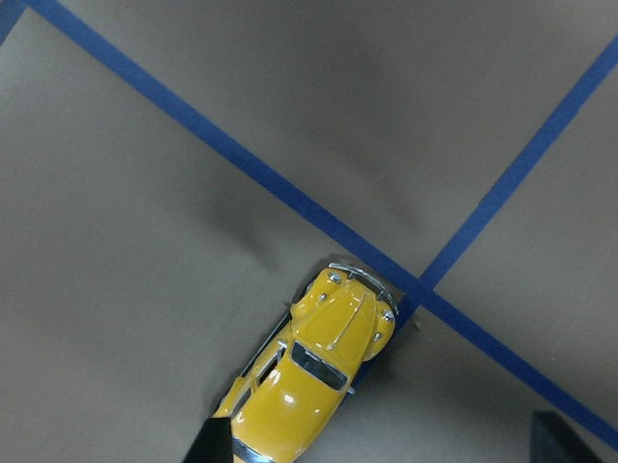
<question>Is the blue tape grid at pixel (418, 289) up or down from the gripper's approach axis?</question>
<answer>up</answer>
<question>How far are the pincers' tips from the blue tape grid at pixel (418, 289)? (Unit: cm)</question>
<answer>9.2</answer>
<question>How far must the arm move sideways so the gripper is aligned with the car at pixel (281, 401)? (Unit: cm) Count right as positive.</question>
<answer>-3.7</answer>
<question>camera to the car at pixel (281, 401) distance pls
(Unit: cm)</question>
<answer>20.2</answer>
